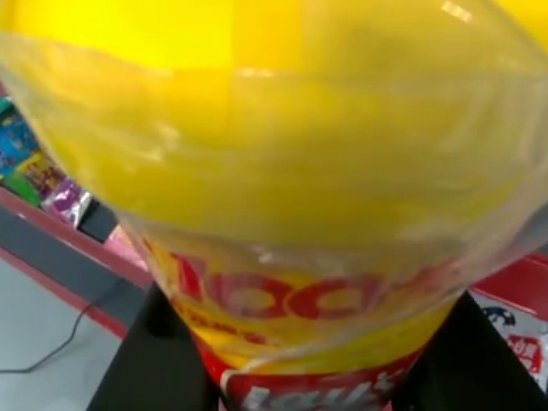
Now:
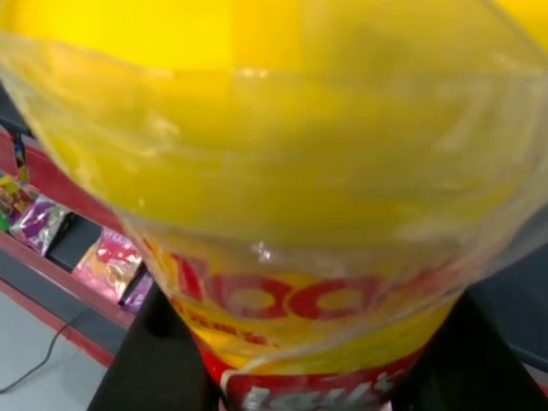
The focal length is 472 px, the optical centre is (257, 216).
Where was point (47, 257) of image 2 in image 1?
[79, 229]
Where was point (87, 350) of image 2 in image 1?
[111, 329]
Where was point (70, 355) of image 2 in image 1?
[95, 333]
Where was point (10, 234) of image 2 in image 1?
[42, 209]
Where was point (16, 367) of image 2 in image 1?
[40, 347]
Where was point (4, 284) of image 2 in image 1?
[28, 267]
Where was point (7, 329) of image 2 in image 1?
[31, 311]
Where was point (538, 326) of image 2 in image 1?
out of view
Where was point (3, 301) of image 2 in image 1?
[26, 284]
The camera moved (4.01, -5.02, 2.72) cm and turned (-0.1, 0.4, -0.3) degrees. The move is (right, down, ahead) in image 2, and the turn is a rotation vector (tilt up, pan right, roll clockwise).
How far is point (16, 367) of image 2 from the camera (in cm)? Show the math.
In image 1: (40, 347)
Lens distortion: small
With the camera's turn undone = (40, 347) rotated by (0.1, -0.4, 0.3) degrees = (35, 345)
Shift in y = 345 - 367 = -22 px
Pixels from centre = 345 - 216 = 129 px
Depth = (focal length × move down - pixels from centre × move ahead) / shift = (472 × (-5.02) - 129 × 2.72) / (-22) = (-2369.44 - 350.88) / (-22) = -2720.32 / (-22) = 123.7 cm
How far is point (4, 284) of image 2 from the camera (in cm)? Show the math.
In image 1: (28, 267)
Lens distortion: small
With the camera's turn undone = (28, 267) rotated by (0.1, -0.4, 0.3) degrees = (24, 265)
Shift in x = 24 - 4 = 20 px
Pixels from centre = 24 - 257 = -233 px
Depth = (focal length × move right - pixels from centre × move ahead) / shift = (472 × 4.01 - (-233) × 2.72) / 20 = (1892.72 - (-633.76)) / 20 = 2526.48 / 20 = 126.3 cm
